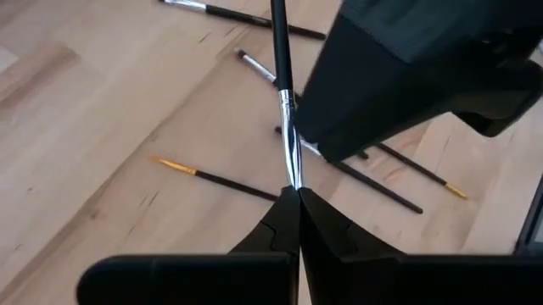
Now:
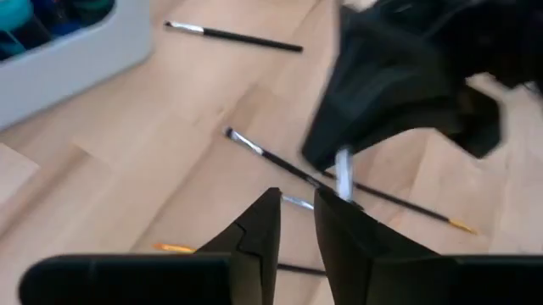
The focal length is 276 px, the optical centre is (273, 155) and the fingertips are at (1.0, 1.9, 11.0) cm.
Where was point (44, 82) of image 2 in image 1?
out of view
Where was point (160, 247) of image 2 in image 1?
[156, 160]
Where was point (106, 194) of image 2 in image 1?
[96, 102]
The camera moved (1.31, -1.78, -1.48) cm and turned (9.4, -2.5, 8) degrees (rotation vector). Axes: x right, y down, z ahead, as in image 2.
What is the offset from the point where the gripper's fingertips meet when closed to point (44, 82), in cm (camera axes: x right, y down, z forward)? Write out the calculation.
In image 1: out of view, so can't triangulate
Depth ≈ 19.9 cm
Right of the camera ≈ -16.8 cm
Down from the camera ≈ -5.3 cm
Offset = (right, down, depth) − fingertips = (-16.8, -5.3, 19.9) − (1.0, 1.9, 11.0) = (-17.8, -7.2, 8.9) cm
Would closing now pinch that exact spot? no
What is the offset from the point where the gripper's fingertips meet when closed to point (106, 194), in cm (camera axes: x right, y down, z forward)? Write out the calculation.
In image 1: (96, 102)
Lens distortion: small
With the camera's turn undone = (96, 102) rotated by (-9.4, 2.5, -8) degrees = (112, 172)
Parallax in y = 172 − 194 = -22 px
Pixels from centre = 172 − 155 = 17 px
Depth = (focal length × move down − pixels from centre × move ahead) / parallax = (276 × (-1.78) − 17 × (-1.48)) / (-22) = (-491.28 − (-25.16)) / (-22) = -466.12 / (-22) = 21.2 cm
Right of the camera ≈ -13.0 cm
Down from the camera ≈ 3.1 cm
Offset = (right, down, depth) − fingertips = (-13.0, 3.1, 21.2) − (1.0, 1.9, 11.0) = (-14.0, 1.2, 10.2) cm
Would closing now pinch that exact spot? no
